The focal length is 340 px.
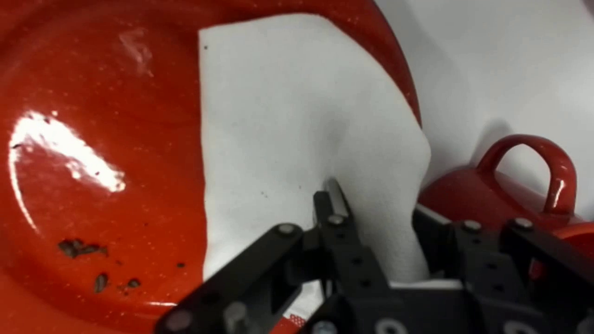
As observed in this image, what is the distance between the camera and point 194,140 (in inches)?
7.16

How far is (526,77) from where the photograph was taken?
0.674 feet

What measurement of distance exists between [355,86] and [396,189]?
0.05 meters

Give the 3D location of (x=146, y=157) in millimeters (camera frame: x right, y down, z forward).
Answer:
(-80, -5, 181)

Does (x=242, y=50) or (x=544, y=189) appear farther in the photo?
(x=544, y=189)

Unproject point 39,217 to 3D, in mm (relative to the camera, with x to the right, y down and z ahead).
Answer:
(-139, 27, 183)

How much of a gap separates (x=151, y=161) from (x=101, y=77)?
0.154ft

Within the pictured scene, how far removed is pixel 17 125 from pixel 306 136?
13.7 cm

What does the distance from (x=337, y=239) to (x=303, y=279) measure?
2.3 cm

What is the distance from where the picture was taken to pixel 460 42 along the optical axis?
19.1 cm

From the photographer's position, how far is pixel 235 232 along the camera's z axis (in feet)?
0.60

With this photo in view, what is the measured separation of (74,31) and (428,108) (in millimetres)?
185

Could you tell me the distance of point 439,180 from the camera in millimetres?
217

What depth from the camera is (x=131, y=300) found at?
0.705 ft

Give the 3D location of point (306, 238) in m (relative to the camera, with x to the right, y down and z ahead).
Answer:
(0.003, 0.026, 0.123)

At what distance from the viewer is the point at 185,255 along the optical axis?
0.21 m

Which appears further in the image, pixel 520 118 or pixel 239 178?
pixel 520 118

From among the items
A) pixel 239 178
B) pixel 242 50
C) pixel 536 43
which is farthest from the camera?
pixel 536 43

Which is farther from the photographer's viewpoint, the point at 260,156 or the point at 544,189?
the point at 544,189

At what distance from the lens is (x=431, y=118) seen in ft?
0.68

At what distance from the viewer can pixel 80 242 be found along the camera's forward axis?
194mm

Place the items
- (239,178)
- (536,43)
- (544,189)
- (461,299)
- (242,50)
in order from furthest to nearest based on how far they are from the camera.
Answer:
(544,189) > (536,43) > (239,178) > (242,50) > (461,299)

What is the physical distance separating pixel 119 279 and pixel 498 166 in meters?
0.25
